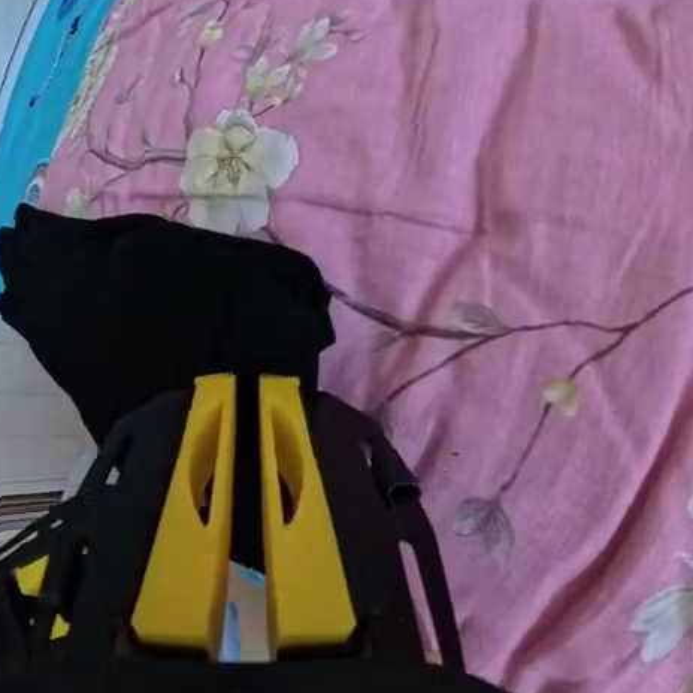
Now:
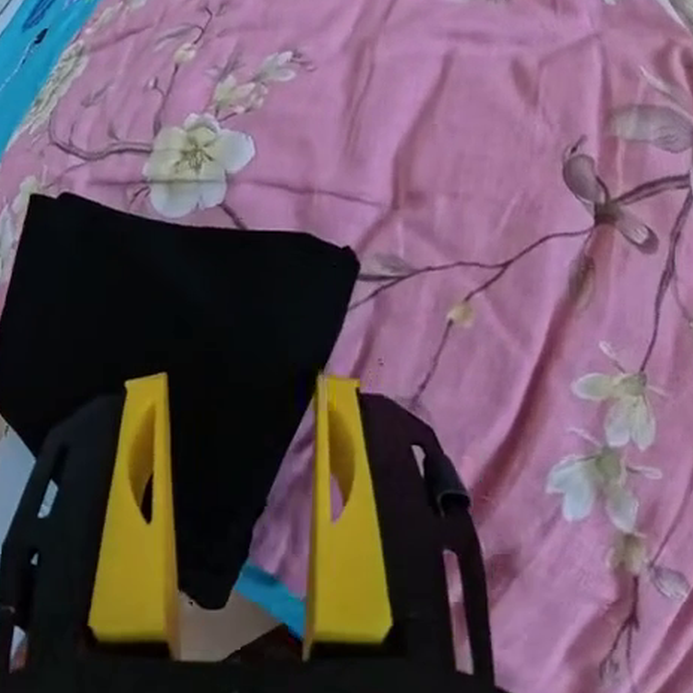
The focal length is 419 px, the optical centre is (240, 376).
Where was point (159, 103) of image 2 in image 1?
[187, 100]
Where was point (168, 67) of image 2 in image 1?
[193, 54]
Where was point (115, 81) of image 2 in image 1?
[144, 73]
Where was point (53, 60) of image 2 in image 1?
[86, 51]
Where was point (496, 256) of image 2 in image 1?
[615, 313]
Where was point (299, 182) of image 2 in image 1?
[354, 200]
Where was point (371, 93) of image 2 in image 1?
[436, 67]
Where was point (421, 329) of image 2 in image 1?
[511, 413]
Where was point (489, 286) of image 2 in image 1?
[603, 356]
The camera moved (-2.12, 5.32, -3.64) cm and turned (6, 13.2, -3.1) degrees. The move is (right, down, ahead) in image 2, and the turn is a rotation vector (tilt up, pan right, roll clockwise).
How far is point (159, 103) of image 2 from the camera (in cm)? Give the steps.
Match in image 1: (187, 100)
Lens distortion: too large to triangulate
Depth ~ 30.9 cm
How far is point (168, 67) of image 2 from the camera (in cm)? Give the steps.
Match in image 1: (193, 54)
Lens distortion: too large to triangulate
Depth ~ 31.4 cm
